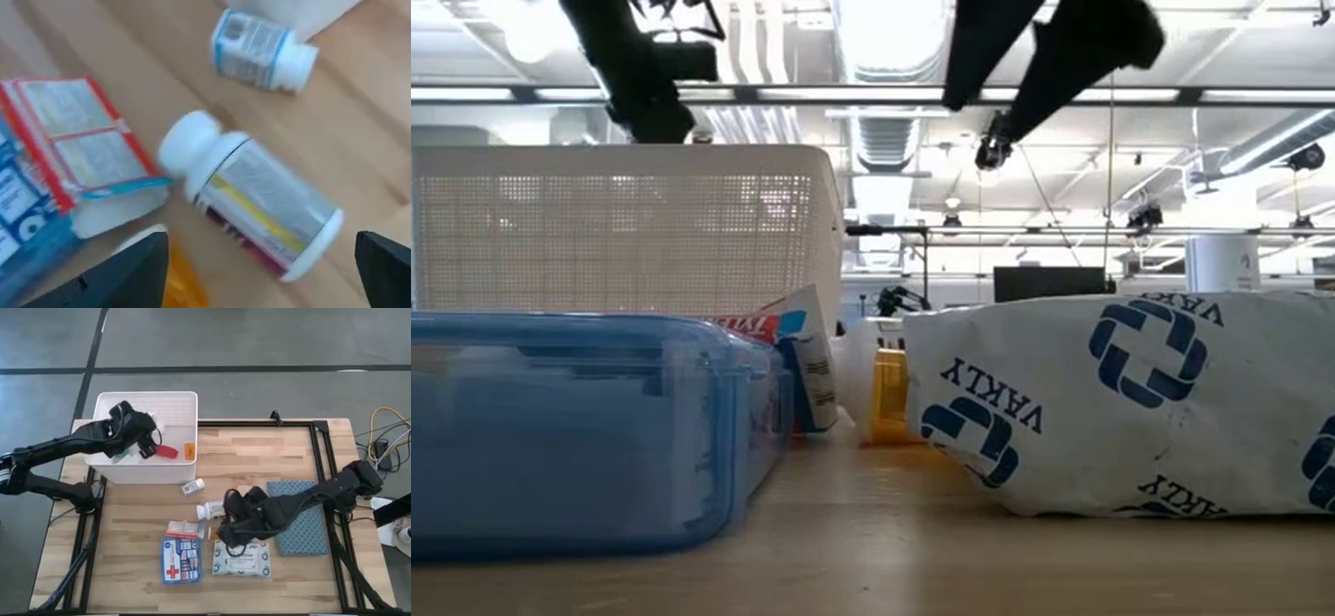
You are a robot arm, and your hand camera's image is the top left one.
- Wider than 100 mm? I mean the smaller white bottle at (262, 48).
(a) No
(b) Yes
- (a) No
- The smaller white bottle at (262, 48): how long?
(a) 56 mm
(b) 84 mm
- (b) 84 mm
